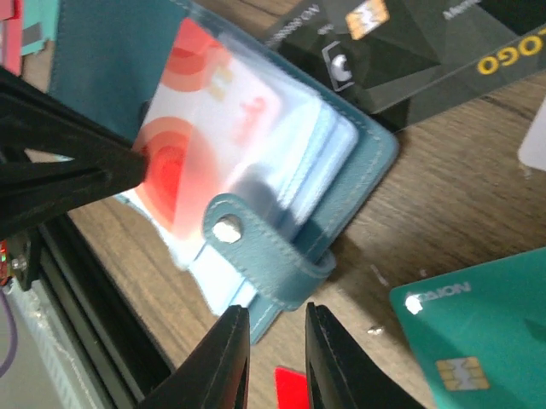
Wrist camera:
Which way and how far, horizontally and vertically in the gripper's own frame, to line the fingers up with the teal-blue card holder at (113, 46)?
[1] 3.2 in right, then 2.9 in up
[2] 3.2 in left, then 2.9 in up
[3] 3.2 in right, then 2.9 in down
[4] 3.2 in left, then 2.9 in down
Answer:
[2] 3.2 in left, then 2.9 in up
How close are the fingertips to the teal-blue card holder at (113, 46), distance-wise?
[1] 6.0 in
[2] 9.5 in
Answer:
[1] 6.0 in
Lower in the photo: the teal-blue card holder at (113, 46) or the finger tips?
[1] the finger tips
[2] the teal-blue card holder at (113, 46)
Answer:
[1] the finger tips
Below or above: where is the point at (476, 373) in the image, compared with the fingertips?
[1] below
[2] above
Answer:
[1] below
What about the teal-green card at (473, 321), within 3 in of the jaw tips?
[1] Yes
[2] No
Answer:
[1] Yes
